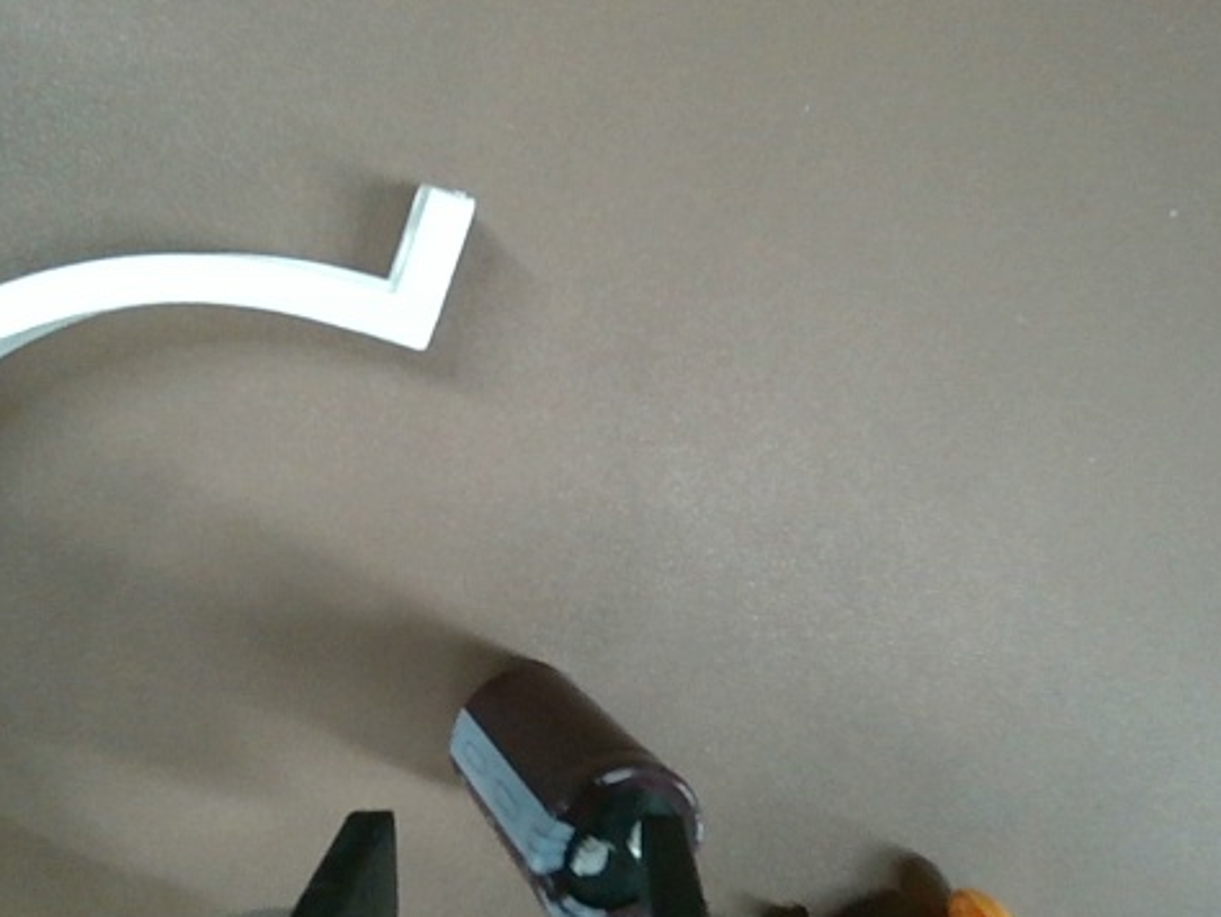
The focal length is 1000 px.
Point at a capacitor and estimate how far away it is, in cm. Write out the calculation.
Position in the image: (565, 786)
Endpoints: (513, 858), (624, 729)
Span in pixels = √((624 - 513)² + (858 - 729)²) = 170 px
Physical span ≈ 2.8 cm
Distance = focal length · physical span / span in pixels = 1000 · 2.8 / 170 = 16.5 cm
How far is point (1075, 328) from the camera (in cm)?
21.5
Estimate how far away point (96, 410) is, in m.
0.169
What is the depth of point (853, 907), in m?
0.229
